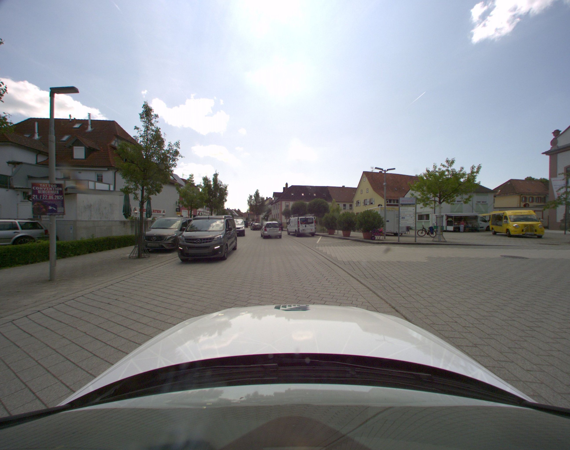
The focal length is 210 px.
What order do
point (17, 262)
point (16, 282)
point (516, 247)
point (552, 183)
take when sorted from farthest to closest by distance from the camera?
point (552, 183) > point (516, 247) > point (17, 262) > point (16, 282)

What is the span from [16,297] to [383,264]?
9.75 meters

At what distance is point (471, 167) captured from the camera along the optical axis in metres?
12.2

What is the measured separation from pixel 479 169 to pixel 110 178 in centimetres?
3277

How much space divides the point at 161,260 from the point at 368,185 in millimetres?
45592

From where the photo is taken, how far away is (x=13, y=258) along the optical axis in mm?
7389

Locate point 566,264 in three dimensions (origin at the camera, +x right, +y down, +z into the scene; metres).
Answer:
(9.59, 1.38, 7.37)

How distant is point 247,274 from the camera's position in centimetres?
656

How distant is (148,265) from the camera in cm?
806

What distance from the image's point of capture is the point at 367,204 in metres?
47.3

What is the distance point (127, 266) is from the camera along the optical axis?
7.82m

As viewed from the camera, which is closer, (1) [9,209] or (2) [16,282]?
(2) [16,282]

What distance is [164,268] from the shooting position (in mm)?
7753

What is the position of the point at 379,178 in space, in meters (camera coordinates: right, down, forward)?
(20.36, -10.16, 48.12)

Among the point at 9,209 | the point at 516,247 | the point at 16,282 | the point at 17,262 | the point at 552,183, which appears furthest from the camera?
the point at 552,183

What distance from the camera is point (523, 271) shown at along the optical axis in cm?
630

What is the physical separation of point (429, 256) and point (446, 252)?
6.14 feet

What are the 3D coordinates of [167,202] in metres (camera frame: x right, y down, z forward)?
(-18.56, -3.23, 32.53)

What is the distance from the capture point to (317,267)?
741 cm

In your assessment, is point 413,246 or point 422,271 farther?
point 413,246

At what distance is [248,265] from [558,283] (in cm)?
850

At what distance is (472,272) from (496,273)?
0.58 meters

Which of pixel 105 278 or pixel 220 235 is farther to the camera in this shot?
pixel 220 235
